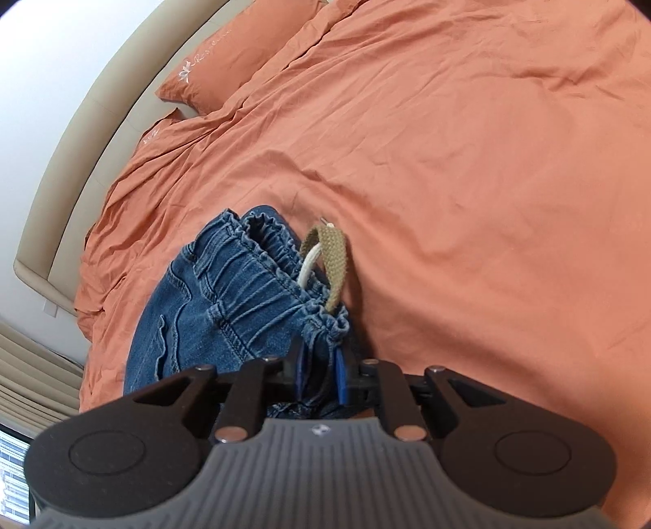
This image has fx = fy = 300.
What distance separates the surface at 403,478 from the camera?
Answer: Somewhere near 43 millimetres.
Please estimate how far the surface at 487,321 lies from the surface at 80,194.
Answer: ~1481 millimetres
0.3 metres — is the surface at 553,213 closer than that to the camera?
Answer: Yes
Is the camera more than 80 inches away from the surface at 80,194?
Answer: No
